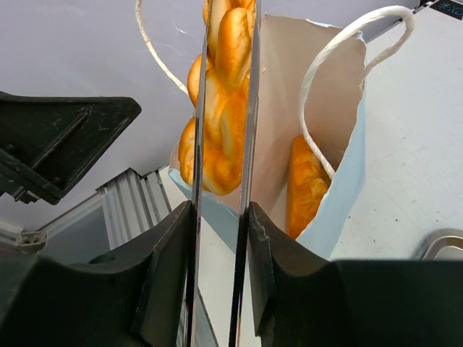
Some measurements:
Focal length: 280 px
From the bag at x=298, y=47, is the gripper toward the right or left edge of the image?
left
Quick one: is the bag at x=298, y=47 closer to the lens than the croissant at x=230, y=32, or farther?
farther
